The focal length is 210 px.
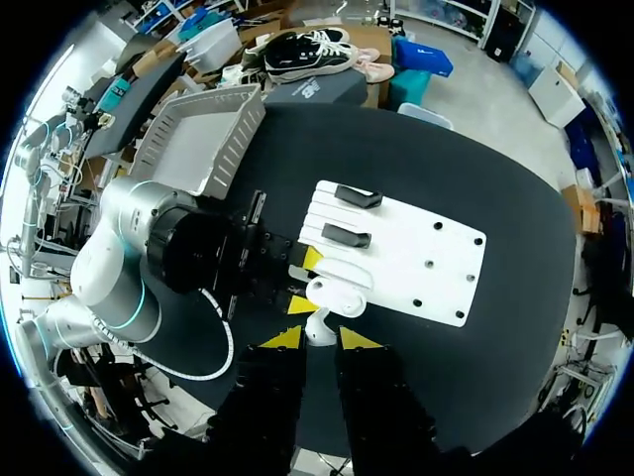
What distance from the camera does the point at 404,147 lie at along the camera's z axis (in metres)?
0.315

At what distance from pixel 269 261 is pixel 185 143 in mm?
470

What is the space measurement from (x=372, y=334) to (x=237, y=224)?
9.72 inches

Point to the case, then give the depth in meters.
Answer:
(337, 294), 0.159 meters

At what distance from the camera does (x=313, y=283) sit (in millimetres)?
166

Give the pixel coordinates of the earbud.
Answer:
[319, 328]

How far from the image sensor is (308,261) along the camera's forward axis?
17.6 cm

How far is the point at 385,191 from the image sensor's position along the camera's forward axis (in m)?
0.313

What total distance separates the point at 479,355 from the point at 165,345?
666 millimetres

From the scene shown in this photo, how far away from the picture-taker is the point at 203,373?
1.104 ft

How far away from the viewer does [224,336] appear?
334mm

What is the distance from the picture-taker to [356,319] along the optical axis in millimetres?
302

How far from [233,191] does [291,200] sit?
12.3 cm

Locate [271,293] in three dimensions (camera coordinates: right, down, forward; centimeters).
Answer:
(-4.5, 4.0, 18.5)

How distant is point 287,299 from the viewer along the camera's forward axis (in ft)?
0.590

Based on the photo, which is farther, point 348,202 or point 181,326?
point 181,326

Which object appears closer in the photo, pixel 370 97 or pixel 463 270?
pixel 463 270

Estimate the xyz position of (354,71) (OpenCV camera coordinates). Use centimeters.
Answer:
(10.4, -56.4, 48.2)

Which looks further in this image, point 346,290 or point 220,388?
point 220,388
